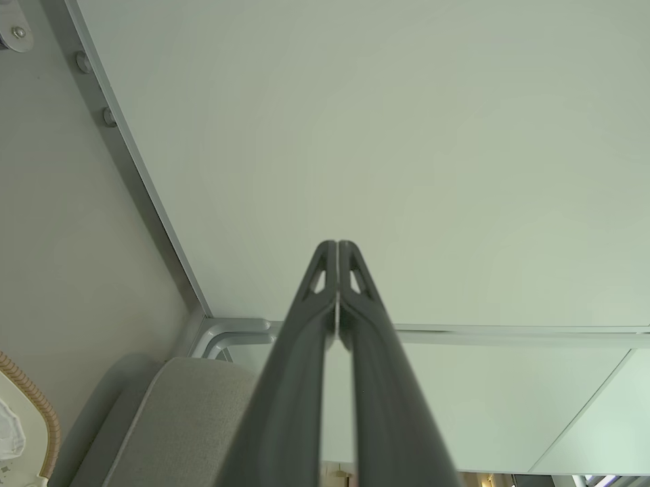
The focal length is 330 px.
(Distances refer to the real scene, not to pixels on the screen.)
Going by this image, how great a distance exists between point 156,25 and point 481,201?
23.81 inches

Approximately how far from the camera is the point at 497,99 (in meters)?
0.478

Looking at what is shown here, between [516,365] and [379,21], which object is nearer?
[379,21]

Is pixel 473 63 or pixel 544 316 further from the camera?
pixel 544 316

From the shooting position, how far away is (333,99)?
51.1 cm

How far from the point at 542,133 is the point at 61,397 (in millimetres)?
894

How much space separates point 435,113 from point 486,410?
1.024 m

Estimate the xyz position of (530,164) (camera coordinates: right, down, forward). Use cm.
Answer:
(34.4, -13.2, 53.6)

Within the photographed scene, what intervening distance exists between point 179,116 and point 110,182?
8.72 inches

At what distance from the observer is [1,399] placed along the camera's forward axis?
0.347m

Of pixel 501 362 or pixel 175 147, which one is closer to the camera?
pixel 175 147

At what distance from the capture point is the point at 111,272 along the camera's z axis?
0.651 meters

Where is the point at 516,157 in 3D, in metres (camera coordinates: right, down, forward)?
(0.319, -0.142, 0.532)

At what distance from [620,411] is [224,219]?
136.9 cm

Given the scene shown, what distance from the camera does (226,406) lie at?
0.584 metres

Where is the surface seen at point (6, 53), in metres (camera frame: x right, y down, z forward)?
(-0.454, -0.270, 0.434)

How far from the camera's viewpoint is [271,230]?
27.39 inches

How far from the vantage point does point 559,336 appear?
82.6cm

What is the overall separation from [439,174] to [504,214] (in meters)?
0.154

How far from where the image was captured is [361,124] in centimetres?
53.1

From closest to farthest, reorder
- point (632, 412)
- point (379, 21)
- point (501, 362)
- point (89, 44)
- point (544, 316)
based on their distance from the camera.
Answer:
point (379, 21)
point (89, 44)
point (544, 316)
point (501, 362)
point (632, 412)

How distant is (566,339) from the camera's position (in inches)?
32.56

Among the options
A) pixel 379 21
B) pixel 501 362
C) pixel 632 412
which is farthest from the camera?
pixel 632 412
